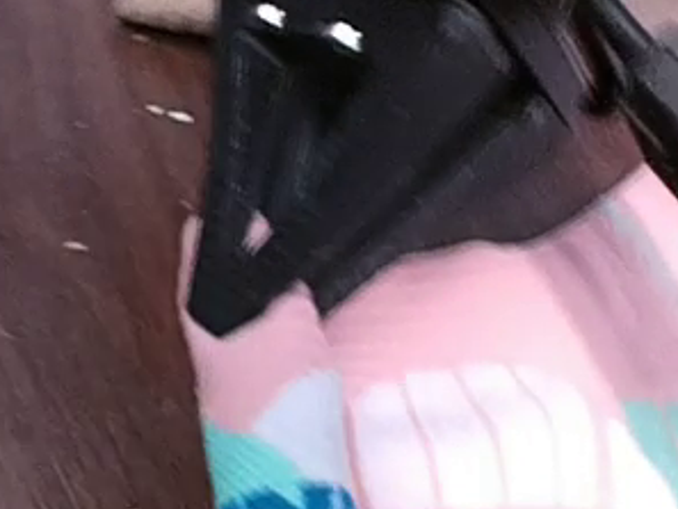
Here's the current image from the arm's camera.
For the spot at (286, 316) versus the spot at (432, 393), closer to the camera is the spot at (286, 316).
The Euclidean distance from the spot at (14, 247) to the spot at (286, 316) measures 3 inches.
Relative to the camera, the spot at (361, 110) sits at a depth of 5 inches.
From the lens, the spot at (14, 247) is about 7 inches away.
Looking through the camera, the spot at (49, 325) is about 6 inches away.
